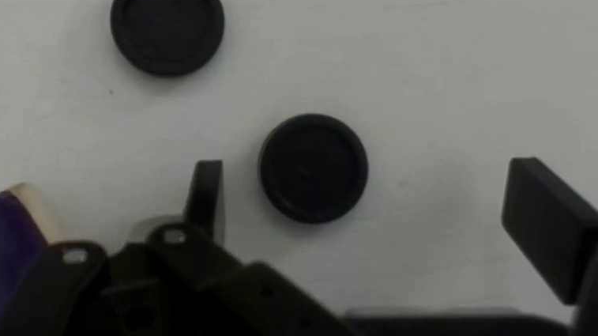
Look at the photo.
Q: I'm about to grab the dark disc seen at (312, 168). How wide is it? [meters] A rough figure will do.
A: Approximately 0.03 meters.
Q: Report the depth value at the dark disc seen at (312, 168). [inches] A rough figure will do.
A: I'd estimate 6 inches.
